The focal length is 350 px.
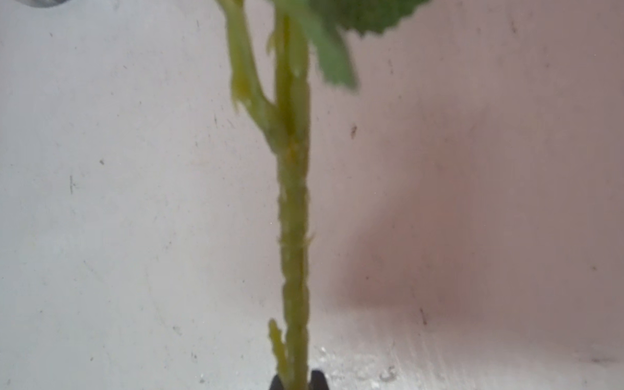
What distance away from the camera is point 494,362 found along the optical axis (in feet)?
0.351

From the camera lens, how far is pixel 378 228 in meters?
0.115

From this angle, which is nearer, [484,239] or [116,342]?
[484,239]

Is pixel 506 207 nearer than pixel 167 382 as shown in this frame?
Yes

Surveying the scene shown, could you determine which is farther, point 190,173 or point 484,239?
point 190,173

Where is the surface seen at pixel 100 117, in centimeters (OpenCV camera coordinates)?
(-9.0, -3.1, 14.6)

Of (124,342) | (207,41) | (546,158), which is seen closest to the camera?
(546,158)

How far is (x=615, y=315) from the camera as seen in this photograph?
9.7 cm

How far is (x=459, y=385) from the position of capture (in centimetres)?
11.0

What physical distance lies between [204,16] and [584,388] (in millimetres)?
164

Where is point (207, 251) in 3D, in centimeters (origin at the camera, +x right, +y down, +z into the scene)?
(-4.0, 2.0, 13.4)

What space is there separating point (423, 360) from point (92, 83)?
0.163m

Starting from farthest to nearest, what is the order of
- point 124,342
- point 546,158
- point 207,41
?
point 124,342, point 207,41, point 546,158

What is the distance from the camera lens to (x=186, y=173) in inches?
5.30

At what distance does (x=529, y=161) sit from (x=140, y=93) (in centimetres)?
13.9

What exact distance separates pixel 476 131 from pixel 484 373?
0.223ft

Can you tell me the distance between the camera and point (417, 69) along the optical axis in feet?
0.354

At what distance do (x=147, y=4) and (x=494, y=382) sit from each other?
174mm

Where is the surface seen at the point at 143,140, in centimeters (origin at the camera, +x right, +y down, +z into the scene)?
(-6.8, -2.1, 14.0)

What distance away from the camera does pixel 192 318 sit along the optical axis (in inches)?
5.43

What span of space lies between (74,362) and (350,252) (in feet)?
0.460

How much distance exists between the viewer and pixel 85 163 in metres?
0.150

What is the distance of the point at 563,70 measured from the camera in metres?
0.096
